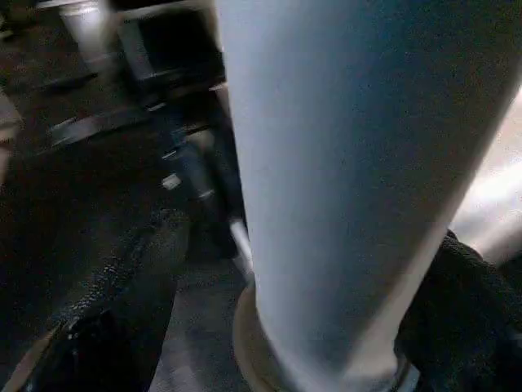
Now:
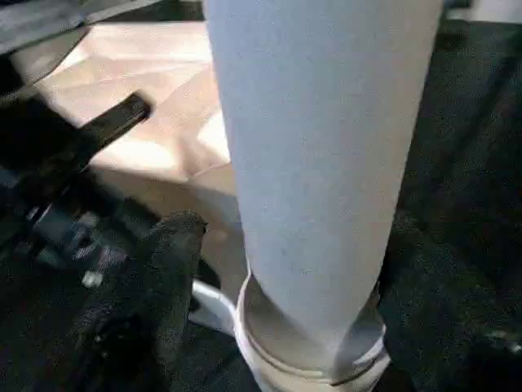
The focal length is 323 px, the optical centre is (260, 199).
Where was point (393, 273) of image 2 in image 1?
on the gripper
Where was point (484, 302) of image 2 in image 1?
on the gripper
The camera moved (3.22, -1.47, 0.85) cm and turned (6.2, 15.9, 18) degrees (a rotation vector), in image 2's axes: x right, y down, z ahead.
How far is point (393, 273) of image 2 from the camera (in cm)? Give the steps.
Match in image 1: it moves with the camera, so can't triangulate
Estimated depth ≈ 7.7 cm
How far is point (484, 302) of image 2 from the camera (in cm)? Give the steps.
Match in image 1: it moves with the camera, so can't triangulate
Estimated depth ≈ 6.1 cm
